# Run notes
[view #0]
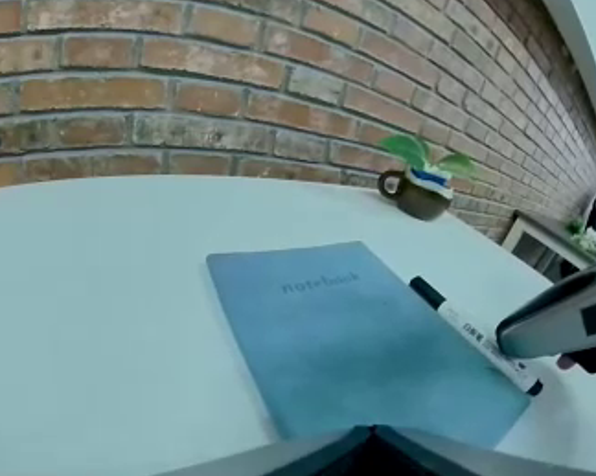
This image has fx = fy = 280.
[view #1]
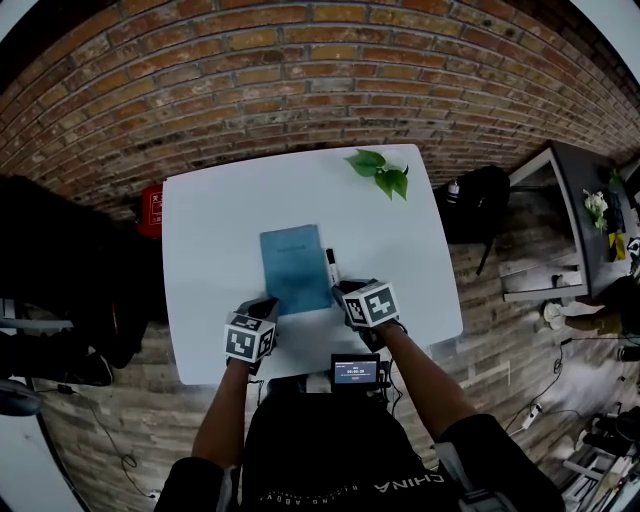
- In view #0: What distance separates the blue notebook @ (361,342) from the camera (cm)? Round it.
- 17 cm
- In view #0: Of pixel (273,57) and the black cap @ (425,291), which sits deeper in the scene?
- pixel (273,57)
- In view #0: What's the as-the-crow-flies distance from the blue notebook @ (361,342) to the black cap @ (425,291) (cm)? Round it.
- 10 cm
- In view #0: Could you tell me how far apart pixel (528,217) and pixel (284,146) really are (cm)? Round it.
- 122 cm
